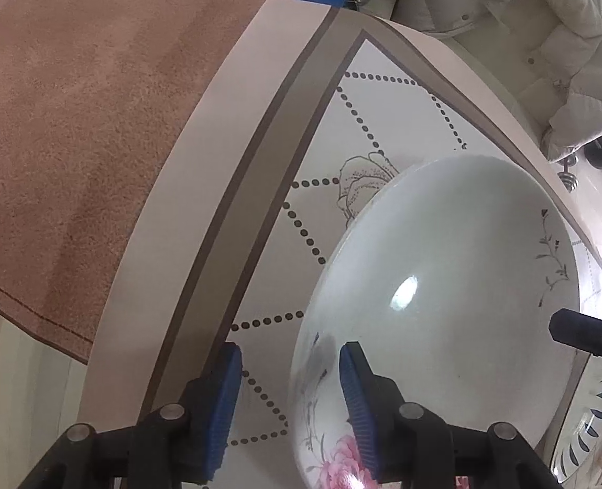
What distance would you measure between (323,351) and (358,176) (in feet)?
0.280

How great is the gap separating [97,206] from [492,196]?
0.633 feet

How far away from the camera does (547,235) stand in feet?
0.500

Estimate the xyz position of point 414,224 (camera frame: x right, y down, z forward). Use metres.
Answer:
(0.051, -0.009, 0.138)

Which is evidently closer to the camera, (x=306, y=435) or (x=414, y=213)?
(x=306, y=435)

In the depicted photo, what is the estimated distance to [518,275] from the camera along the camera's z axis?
166mm

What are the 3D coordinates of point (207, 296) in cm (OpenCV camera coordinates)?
(-4.0, 2.2, 13.3)

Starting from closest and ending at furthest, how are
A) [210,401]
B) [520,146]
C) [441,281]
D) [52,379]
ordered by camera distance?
[210,401] < [52,379] < [441,281] < [520,146]

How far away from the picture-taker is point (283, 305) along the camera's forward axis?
142mm

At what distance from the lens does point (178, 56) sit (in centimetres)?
13.1

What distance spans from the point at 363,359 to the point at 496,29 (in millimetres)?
750

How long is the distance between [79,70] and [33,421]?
183 mm

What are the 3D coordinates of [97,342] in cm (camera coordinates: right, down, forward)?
(-9.0, 4.2, 11.7)

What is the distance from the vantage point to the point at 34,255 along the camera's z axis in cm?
11.0

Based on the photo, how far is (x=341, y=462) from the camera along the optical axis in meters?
0.118

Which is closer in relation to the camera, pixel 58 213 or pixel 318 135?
pixel 58 213

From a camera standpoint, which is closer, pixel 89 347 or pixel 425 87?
pixel 89 347

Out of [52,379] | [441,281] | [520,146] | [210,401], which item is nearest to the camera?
[210,401]

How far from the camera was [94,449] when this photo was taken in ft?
0.179

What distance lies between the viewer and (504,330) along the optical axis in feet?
0.548

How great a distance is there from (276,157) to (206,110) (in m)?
0.040

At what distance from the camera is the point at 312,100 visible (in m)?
0.149

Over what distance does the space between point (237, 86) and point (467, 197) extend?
0.124 metres
